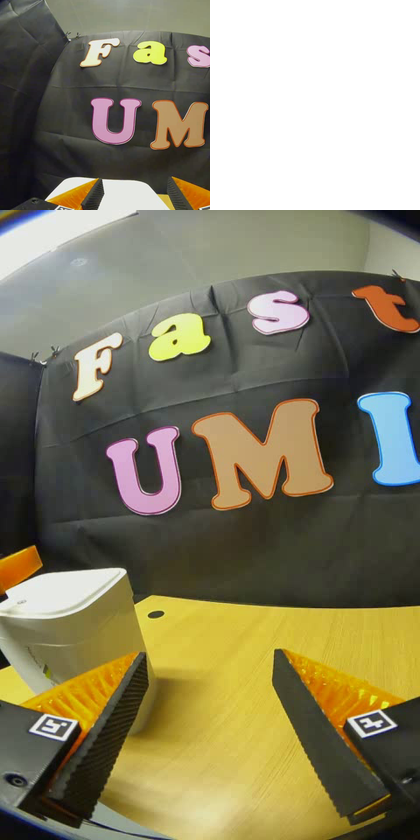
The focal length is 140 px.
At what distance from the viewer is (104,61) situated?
85.6 centimetres

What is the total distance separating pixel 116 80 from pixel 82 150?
1.717ft

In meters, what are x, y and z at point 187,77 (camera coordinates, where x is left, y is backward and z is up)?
(-0.476, -0.657, 0.200)

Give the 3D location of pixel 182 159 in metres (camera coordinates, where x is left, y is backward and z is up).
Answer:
(-0.418, -0.578, -0.349)

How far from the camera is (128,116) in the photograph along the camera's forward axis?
2.322 ft

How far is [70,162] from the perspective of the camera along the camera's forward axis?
76.2 cm

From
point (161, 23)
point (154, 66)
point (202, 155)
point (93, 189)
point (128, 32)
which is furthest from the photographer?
point (161, 23)

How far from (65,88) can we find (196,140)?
2.973 feet

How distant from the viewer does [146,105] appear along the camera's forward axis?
2.270 ft

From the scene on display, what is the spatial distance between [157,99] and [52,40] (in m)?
0.880

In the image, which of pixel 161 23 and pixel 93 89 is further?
pixel 161 23

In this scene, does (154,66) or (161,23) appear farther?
(161,23)

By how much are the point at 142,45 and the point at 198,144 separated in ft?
2.660

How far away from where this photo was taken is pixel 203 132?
570 millimetres

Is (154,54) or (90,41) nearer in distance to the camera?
(154,54)

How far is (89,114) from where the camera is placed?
789 mm

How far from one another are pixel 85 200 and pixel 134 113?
2.110 feet

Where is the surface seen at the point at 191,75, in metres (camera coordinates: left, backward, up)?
(-0.501, -0.650, 0.215)

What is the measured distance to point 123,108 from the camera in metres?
0.733

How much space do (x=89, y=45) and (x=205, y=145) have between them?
112.0 centimetres

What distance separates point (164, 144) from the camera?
2.030ft

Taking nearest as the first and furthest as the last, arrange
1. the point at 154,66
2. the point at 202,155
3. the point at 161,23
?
1. the point at 202,155
2. the point at 154,66
3. the point at 161,23
